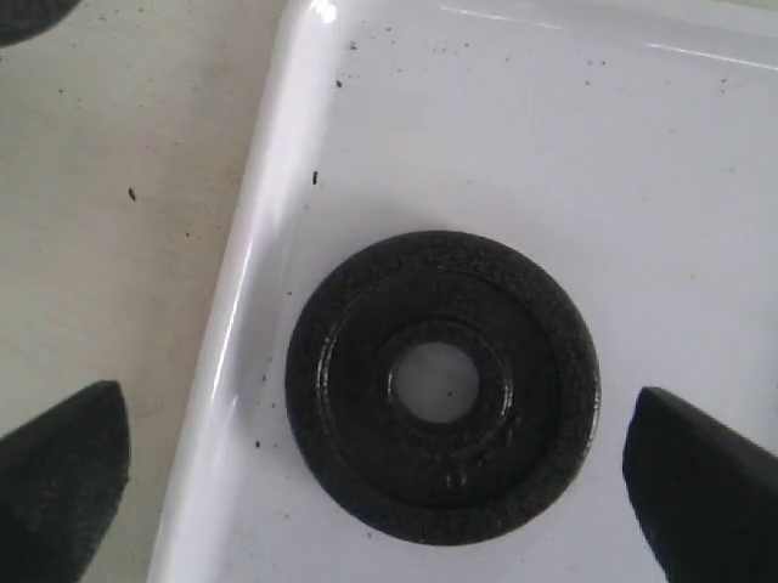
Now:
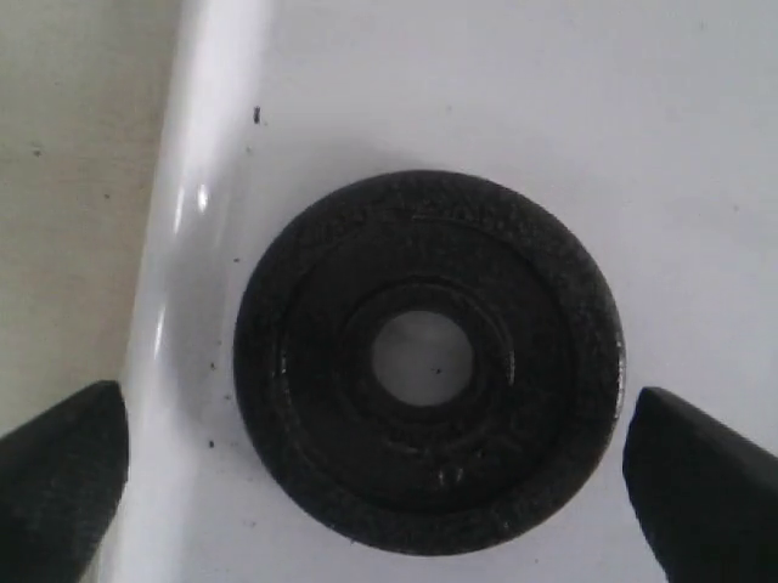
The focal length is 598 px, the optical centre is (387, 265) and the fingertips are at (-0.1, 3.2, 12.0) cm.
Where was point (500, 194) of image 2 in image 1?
[507, 254]
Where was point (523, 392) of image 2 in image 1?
[518, 413]
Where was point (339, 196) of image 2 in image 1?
[381, 247]
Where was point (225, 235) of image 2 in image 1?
[282, 272]
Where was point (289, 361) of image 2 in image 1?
[330, 377]
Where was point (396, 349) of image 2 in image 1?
[417, 373]
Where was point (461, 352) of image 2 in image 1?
[469, 379]
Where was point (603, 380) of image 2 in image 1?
[582, 407]
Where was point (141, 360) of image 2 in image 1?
[210, 367]
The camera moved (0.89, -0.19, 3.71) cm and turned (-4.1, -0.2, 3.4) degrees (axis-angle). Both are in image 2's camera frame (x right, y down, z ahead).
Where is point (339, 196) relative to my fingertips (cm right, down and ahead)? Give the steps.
In image 1: (381, 247)
Lens distortion: small
Corrected for the turn = (381, 247) rotated by (4.1, 0.2, -3.4) degrees = (381, 204)
Disparity in x = 381 − 339 = 42 px
Pixels from centre = 381 − 387 = -6 px
Depth = (focal length × move right − pixels from centre × move ahead) ÷ disparity = (598 × 0.89 − (-6) × 3.71) ÷ 42 = (532.22 − (-22.26)) ÷ 42 = 554.48 ÷ 42 = 13.2 cm
Right of the camera = (x − centre x) × depth ÷ focal length = (339 − 387) × 13.2 ÷ 598 = -1.1 cm
Down from the camera = (y − centre y) × depth ÷ focal length = (196 − 265) × 13.2 ÷ 598 = -1.5 cm
From the fingertips = (right, down, depth) − fingertips = (-1.1, -1.5, 13.2) − (-0.1, 3.2, 12.0) = (-1.0, -4.7, 1.2) cm
Between the fingers? no
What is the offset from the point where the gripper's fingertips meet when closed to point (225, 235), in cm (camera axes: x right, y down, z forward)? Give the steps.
In image 1: (282, 272)
Lens distortion: small
Corrected for the turn = (282, 272) rotated by (4.1, 0.2, -3.4) degrees = (283, 235)
Disparity in x = 283 − 225 = 58 px
Pixels from centre = 283 − 387 = -104 px
Depth = (focal length × move right − pixels from centre × move ahead) ÷ disparity = (598 × 0.89 − (-104) × 3.71) ÷ 58 = (532.22 − (-385.84)) ÷ 58 = 918.06 ÷ 58 = 15.8 cm
Right of the camera = (x − centre x) × depth ÷ focal length = (225 − 387) × 15.8 ÷ 598 = -4.3 cm
Down from the camera = (y − centre y) × depth ÷ focal length = (235 − 265) × 15.8 ÷ 598 = -0.8 cm
From the fingertips = (right, down, depth) − fingertips = (-4.3, -0.8, 15.8) − (-0.1, 3.2, 12.0) = (-4.2, -4.0, 3.8) cm
Between the fingers? no
